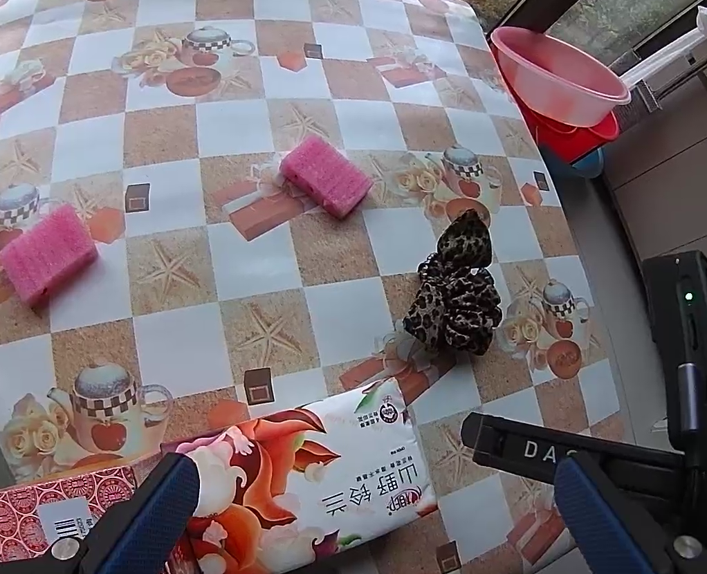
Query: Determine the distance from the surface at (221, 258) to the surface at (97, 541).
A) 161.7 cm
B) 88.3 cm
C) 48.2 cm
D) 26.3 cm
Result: D
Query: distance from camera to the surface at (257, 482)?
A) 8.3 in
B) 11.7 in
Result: A
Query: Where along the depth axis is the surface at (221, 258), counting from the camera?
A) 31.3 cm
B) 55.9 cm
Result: A
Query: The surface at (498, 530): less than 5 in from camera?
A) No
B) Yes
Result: A
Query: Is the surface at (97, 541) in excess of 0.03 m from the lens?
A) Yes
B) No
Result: A
